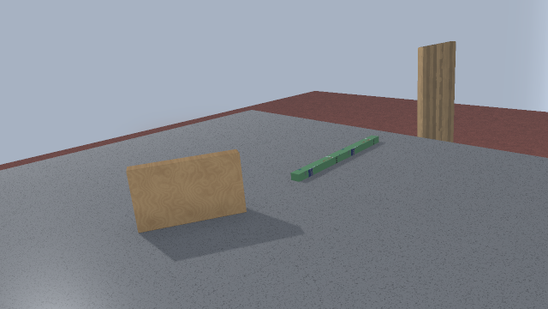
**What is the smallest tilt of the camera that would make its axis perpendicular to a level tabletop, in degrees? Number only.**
73

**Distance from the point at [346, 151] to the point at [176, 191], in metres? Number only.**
0.324

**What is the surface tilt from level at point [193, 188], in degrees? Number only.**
90

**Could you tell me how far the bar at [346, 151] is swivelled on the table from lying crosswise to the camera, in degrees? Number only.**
47

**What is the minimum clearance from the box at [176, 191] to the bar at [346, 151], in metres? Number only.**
0.111

